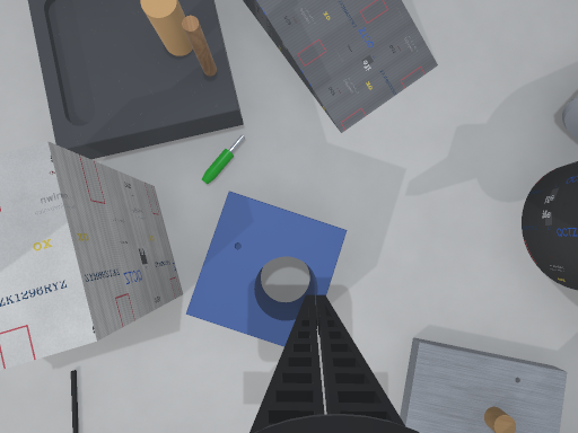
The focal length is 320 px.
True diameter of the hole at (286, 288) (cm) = 4.0 centimetres
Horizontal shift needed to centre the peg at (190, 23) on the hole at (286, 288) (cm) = 16.8 centimetres
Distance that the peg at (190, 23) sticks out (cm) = 5.1 centimetres
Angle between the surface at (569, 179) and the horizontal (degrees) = 88 degrees
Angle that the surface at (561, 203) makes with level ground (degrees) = 88 degrees
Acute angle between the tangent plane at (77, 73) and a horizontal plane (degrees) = 0 degrees
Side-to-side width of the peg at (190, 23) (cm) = 1.0 centimetres
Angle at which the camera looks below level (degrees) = 86 degrees
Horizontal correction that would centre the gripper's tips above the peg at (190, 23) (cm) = 17.8 centimetres
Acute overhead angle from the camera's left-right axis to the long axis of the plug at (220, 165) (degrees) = 51 degrees
